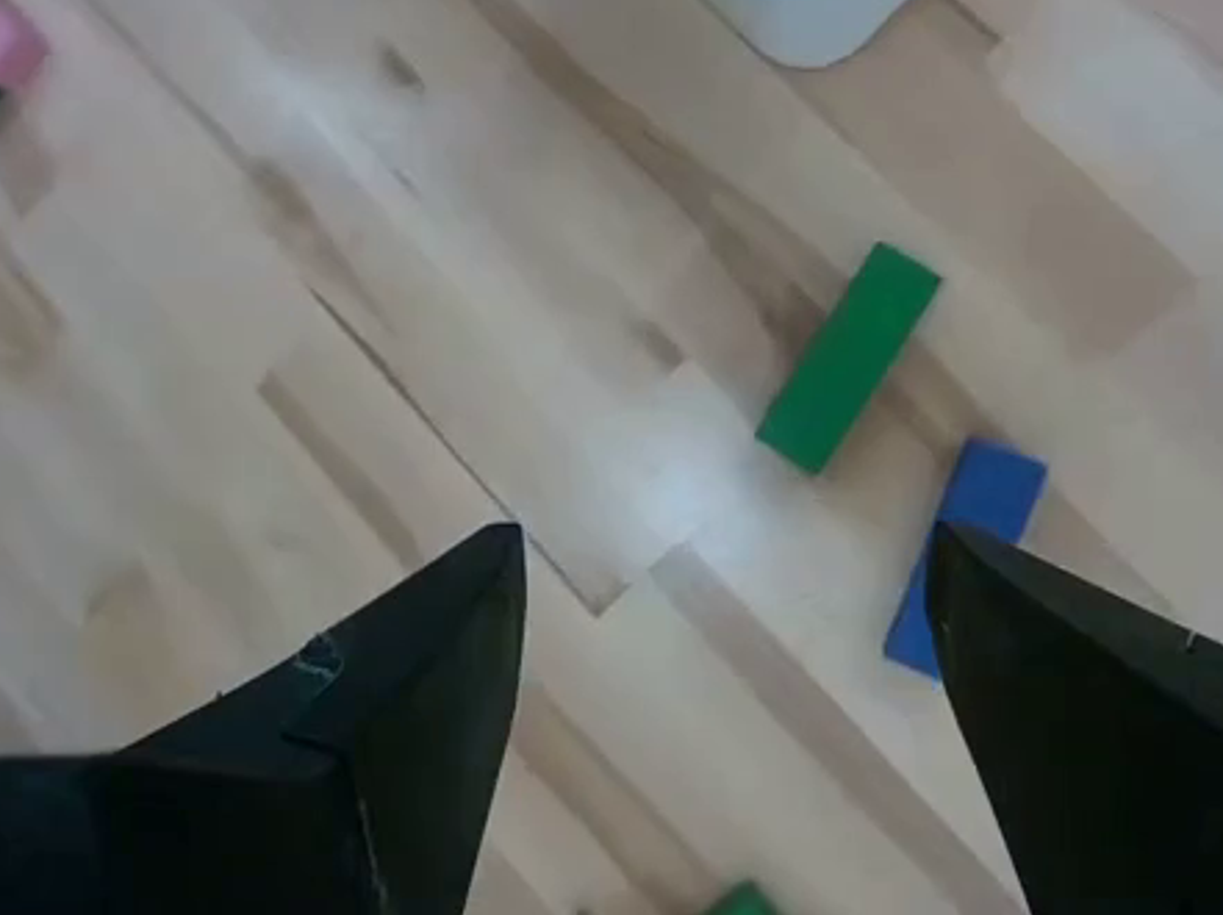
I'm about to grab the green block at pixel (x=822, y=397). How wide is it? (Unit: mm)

24 mm or so.

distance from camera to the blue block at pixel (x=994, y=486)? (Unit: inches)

Around 10.9 in.

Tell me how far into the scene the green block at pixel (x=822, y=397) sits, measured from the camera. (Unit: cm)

I'd estimate 28.8 cm.

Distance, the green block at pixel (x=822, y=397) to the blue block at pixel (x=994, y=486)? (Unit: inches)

Somewhere around 2.3 in.

